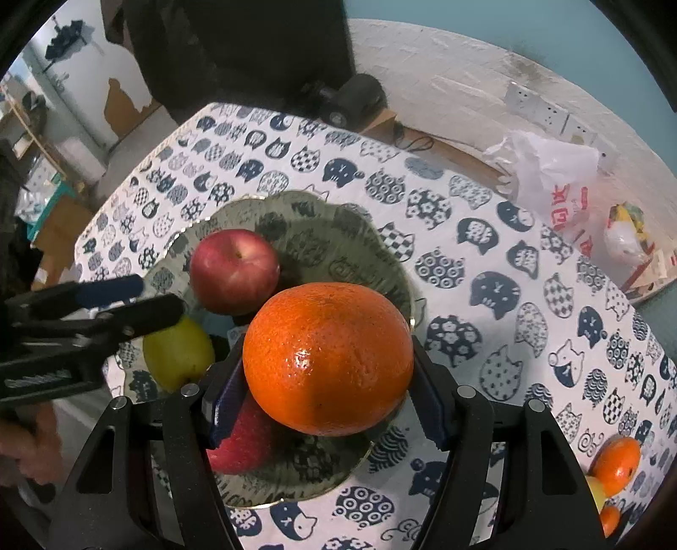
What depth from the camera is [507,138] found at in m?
0.429

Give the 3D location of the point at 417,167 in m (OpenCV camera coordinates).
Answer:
(0.089, -0.104, 0.231)

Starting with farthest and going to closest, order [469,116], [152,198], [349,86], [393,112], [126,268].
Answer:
1. [393,112]
2. [349,86]
3. [469,116]
4. [152,198]
5. [126,268]

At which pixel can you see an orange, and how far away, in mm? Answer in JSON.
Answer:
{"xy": [328, 358], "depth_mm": 76}

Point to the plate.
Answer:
[381,258]

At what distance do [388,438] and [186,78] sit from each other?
0.770m

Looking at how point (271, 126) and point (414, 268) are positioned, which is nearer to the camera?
point (414, 268)

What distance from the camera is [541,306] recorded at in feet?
0.518

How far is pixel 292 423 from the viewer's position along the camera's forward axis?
8.0 cm

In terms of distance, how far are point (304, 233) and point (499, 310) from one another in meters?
0.185

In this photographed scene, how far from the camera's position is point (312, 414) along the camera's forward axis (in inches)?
2.98

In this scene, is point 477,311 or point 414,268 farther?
point 414,268

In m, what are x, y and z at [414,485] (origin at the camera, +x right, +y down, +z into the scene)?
(0.059, 0.142, 0.125)

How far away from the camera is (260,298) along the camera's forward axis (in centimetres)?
19.4

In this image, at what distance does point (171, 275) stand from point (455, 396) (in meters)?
0.293

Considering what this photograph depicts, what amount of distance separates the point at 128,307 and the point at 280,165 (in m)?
0.253

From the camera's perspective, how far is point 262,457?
134 mm

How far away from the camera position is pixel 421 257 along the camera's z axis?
0.210 m

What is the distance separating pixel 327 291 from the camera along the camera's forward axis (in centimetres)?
9.5
